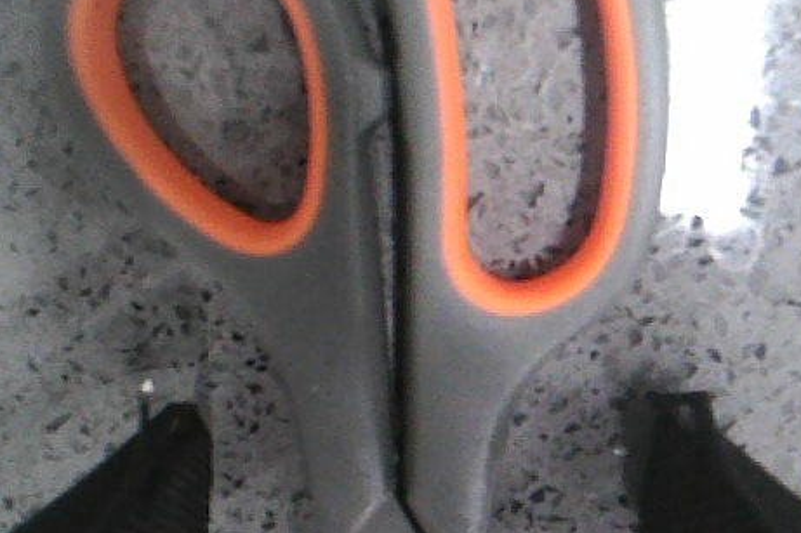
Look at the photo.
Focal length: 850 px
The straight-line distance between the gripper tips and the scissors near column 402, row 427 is 0.007 m.
